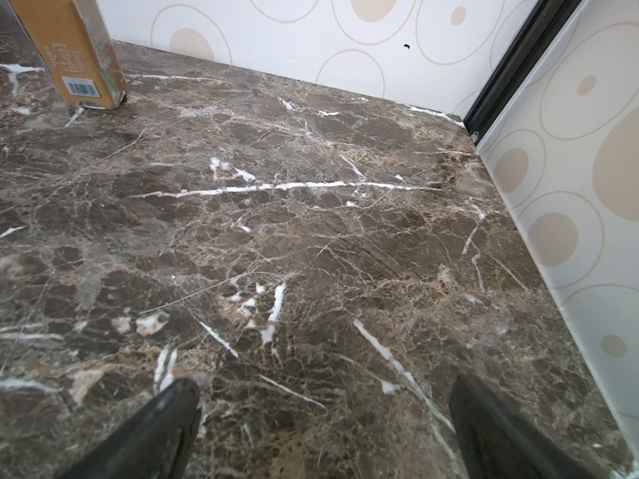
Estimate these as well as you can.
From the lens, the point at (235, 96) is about 0.304 meters away.
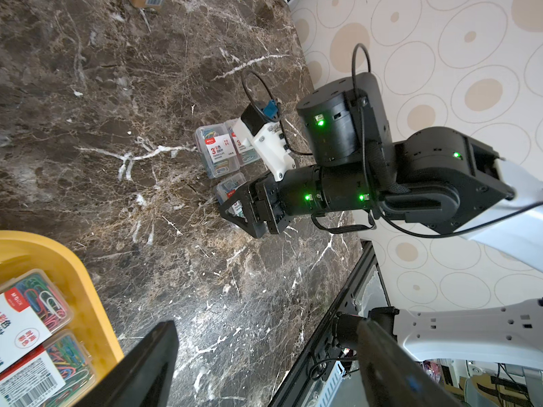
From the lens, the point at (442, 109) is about 0.535 meters away.
